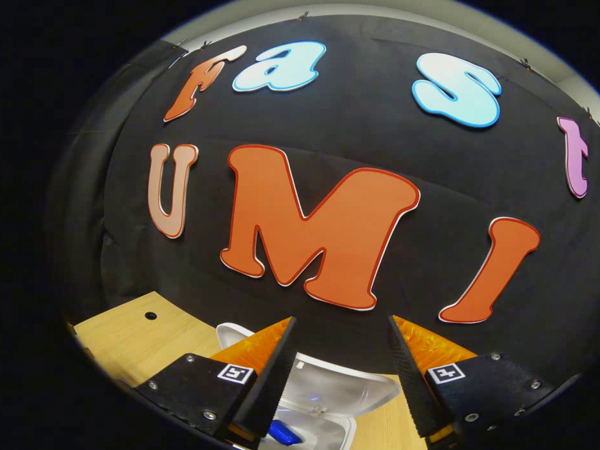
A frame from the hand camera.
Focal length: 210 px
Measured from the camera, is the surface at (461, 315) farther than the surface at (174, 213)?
no
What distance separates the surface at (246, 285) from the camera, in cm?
45.3
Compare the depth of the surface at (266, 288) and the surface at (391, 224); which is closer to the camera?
surface at (391, 224)
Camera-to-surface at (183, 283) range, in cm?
58.6
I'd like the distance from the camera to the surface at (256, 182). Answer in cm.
36.3
